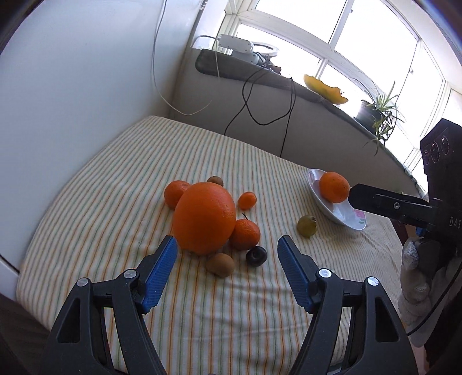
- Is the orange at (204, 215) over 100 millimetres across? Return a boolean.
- False
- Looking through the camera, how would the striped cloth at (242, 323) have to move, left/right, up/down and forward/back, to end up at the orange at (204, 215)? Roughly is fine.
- 35 millimetres to the left, 105 millimetres up and 20 millimetres forward
